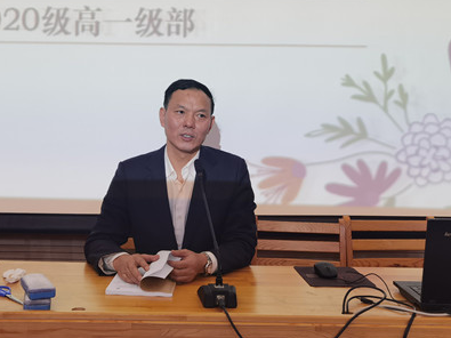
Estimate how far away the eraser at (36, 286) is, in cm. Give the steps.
Edge pixels: (21, 286), (54, 286)
True span: about 8.9 cm
Span in pixels = 54 - 21 = 33 px
Focal length: about 620 px
Depth = focal length * true span / span in pixels = 620 * 8.9 / 33 = 167.2 cm
